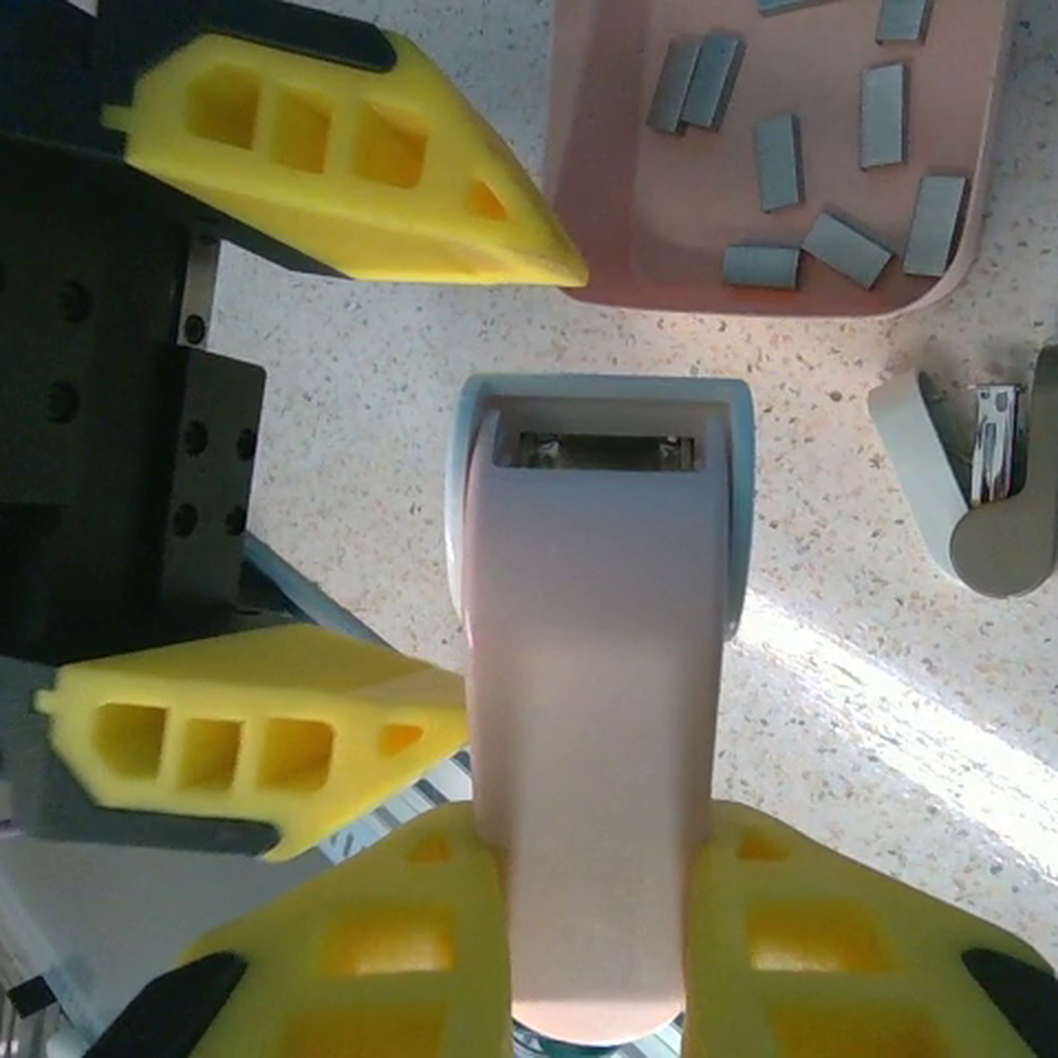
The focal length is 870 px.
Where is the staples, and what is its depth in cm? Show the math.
Position in the image: (781, 162)
Opposite edges: (775, 117), (784, 209)
Apparent size = sqrt((784 - 775)^2 + (209 - 117)^2) = 92 px
Real size: about 2.8 cm
Depth = focal length * real size / apparent size = 870 * 2.8 / 92 = 26.5 cm
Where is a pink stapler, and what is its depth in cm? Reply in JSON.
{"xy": [596, 662], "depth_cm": 7.1}
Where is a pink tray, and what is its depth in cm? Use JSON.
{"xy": [618, 219], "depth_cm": 29.7}
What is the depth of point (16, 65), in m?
0.114
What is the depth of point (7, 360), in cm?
12.4
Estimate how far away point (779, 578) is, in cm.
29.0
